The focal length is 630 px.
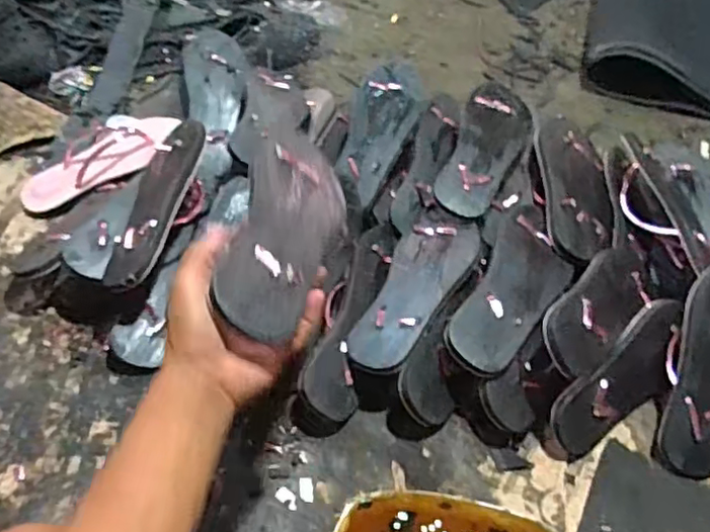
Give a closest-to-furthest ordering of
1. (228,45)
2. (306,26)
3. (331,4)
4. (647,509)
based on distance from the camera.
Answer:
1. (647,509)
2. (228,45)
3. (306,26)
4. (331,4)

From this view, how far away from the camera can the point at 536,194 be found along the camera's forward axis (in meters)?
0.812

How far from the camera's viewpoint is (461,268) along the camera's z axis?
0.710 meters

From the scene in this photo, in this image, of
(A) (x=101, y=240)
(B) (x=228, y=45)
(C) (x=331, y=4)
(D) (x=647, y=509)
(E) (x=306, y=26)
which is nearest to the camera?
(D) (x=647, y=509)

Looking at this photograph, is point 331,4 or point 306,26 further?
point 331,4

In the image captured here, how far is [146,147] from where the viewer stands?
831 millimetres

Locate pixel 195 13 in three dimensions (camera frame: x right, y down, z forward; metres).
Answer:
(-0.285, -0.454, 1.129)

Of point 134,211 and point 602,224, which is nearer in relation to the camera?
point 134,211

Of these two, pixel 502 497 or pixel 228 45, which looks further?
pixel 228 45

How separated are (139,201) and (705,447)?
673 mm

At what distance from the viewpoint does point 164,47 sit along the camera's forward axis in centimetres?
108.0

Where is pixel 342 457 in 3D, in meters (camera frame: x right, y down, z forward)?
(-0.013, 0.200, 0.655)

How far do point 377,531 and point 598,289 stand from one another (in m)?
0.340

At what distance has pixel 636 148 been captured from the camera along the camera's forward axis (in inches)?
32.55

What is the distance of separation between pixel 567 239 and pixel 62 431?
593mm

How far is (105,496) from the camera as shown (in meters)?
0.342

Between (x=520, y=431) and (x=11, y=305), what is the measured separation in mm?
590

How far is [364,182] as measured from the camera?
2.617 ft

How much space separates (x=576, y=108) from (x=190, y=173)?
2.248 feet

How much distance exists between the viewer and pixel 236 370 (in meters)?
0.428

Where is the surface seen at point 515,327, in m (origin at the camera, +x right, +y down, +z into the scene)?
(0.169, 0.065, 0.663)

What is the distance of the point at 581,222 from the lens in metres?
0.779

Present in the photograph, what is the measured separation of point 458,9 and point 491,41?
0.119m
